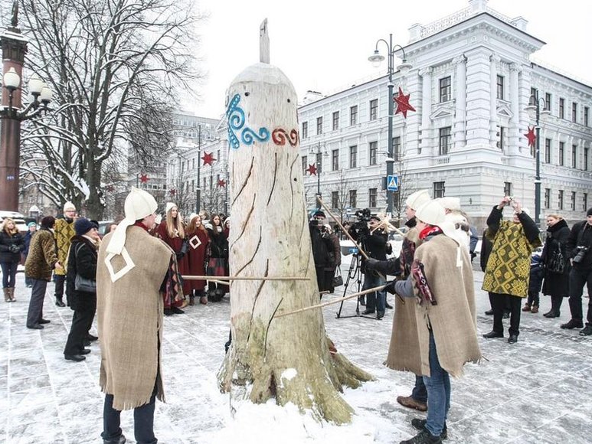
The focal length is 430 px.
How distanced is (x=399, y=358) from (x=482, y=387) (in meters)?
1.14

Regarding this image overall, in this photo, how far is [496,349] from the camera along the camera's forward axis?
18.9ft

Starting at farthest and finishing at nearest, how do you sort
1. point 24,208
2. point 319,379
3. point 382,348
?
1. point 24,208
2. point 382,348
3. point 319,379

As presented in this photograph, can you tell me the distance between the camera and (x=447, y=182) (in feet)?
95.7

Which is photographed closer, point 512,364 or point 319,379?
point 319,379

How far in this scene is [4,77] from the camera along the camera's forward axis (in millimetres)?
10855

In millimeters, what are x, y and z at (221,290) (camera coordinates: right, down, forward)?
(-1625, 1493, 9229)

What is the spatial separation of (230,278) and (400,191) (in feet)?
93.7

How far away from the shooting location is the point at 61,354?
5162mm

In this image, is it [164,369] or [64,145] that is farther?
[64,145]

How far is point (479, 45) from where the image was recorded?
89.7ft

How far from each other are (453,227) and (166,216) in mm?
5835

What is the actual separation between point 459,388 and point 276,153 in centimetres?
293

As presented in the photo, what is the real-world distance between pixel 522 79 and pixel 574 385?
30.5 meters

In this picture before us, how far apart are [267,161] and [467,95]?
91.9ft

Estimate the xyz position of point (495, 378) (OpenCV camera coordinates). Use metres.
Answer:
(2.10, 1.66, 4.64)

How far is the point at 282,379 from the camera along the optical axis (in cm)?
340

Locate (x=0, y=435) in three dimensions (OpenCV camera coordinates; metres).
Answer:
(-2.24, 1.62, 3.12)

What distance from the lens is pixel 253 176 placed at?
12.0 ft

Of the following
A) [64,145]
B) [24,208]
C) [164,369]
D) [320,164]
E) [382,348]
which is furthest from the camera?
[24,208]

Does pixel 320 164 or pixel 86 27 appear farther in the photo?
pixel 320 164

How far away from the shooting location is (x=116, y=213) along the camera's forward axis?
3668 cm

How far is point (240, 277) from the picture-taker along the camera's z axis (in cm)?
350
